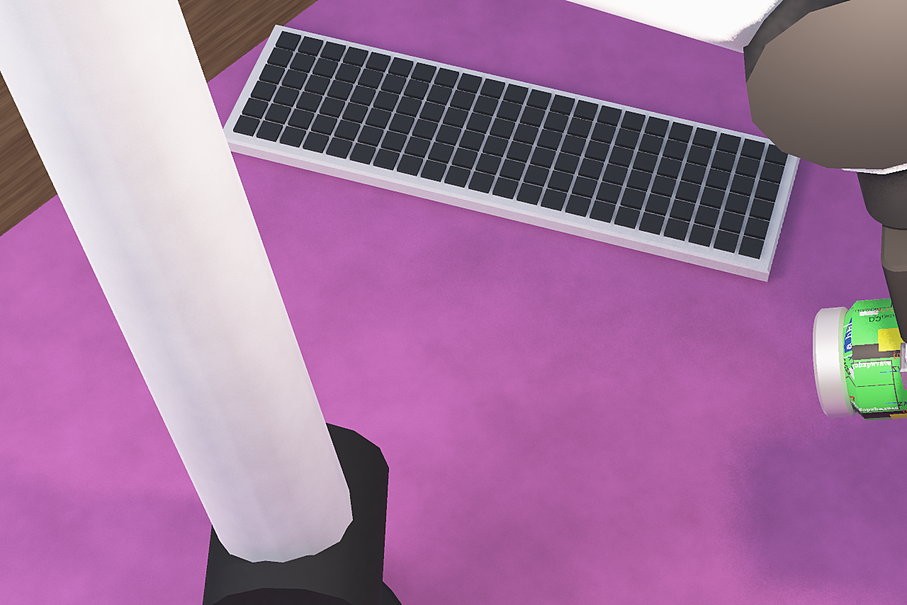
Is the keyboard @ (516, 151) at a shallower depth than the jar @ (859, 361)? Yes or no?

no

Pixel (344, 62) vs pixel (391, 538): how much deeper into the scene is the first? Use a full sentence.

Subtracting the depth of pixel (391, 538) from that of pixel (344, 62) gives 0.24 m.

What distance separates pixel (210, 547) from the camera? Tell me briefly.

Pixel (210, 547) lies at roughly 1.14 m from the camera.

How far from the camera would you say pixel (888, 547) is? Use a full sentence.

As far as I can tell, pixel (888, 547) is 1.34 m from the camera.

Distance of pixel (407, 258) from camera < 2 m? Yes or no?

yes

From the camera, how far is pixel (601, 450)? Tell me briefly.

Looking through the camera, pixel (601, 450) is about 1.39 m away.

distance from camera to pixel (314, 166)? Tell me briefly.

The scene depth at pixel (314, 166) is 1.53 m.

